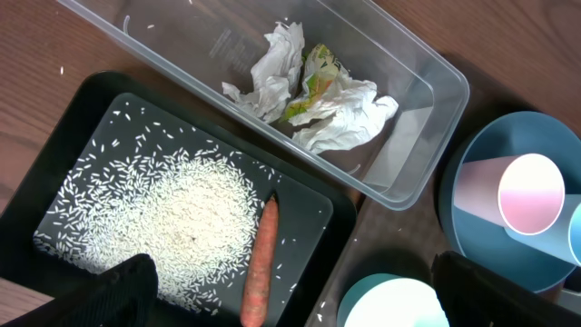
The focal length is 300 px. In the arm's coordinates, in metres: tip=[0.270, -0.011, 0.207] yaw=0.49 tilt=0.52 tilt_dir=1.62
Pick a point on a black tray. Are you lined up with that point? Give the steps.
Black tray: pixel (33, 269)
Where the gripper would land: (242, 198)
Offset right in the picture ≈ -0.181 m
Offset up in the picture ≈ -0.059 m
Picture right, in the arm's axes = (cos(yaw), sin(yaw)) = (cos(0.49), sin(0.49)) = (0.882, 0.471)
Picture up, in the arm's axes = (-sin(yaw), cos(yaw)) = (-0.471, 0.882)
Move = offset right × picture right + offset up × picture up = -0.181 × (0.882, 0.471) + (-0.059) × (-0.471, 0.882) = (-0.132, -0.137) m
Target = tip + move = (0.270, -0.011) + (-0.132, -0.137) = (0.138, -0.148) m
Length of the move = √((-0.132)² + (-0.137)²) = 0.190 m
Lined up (within 0.02 m)? 0.190 ≥ 0.02, so no
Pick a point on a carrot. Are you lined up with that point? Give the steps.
Carrot: pixel (257, 286)
Where the gripper would land: (242, 198)
Offset right in the picture ≈ 0.014 m
Offset up in the picture ≈ -0.082 m
Picture right, in the arm's axes = (cos(yaw), sin(yaw)) = (cos(0.49), sin(0.49)) = (0.882, 0.471)
Picture up, in the arm's axes = (-sin(yaw), cos(yaw)) = (-0.471, 0.882)
Move = offset right × picture right + offset up × picture up = 0.014 × (0.882, 0.471) + (-0.082) × (-0.471, 0.882) = (0.051, -0.066) m
Target = tip + move = (0.270, -0.011) + (0.051, -0.066) = (0.321, -0.077) m
Length of the move = √(0.051² + (-0.066)²) = 0.083 m
Lined up (within 0.02 m)? 0.083 ≥ 0.02, so no
